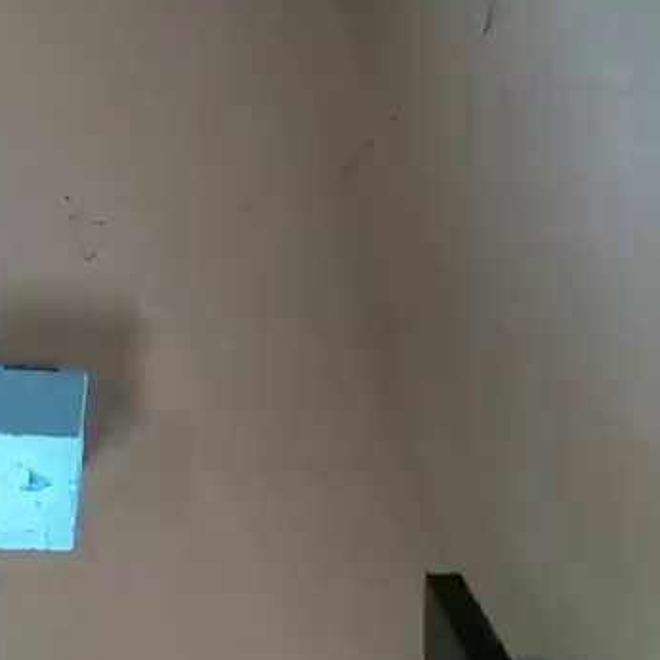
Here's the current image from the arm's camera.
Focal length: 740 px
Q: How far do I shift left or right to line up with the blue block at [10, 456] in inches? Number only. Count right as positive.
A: -4
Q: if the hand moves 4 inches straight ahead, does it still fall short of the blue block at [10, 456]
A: yes
